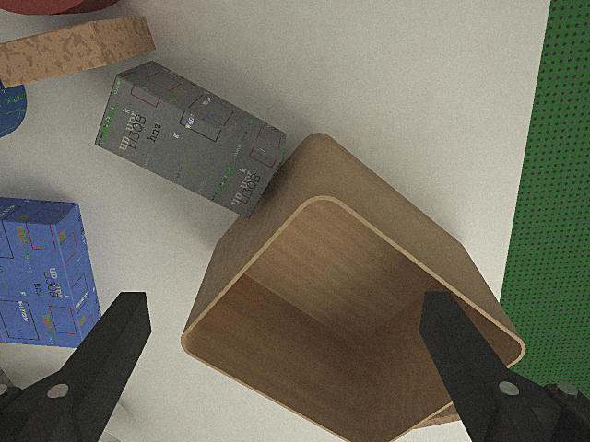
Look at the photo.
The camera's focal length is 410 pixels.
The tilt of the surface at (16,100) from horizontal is 90 degrees.
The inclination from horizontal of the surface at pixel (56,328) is 0 degrees.
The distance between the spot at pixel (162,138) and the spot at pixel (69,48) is 63 millimeters.
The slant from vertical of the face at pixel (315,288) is 90 degrees.
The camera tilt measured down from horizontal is 61 degrees.
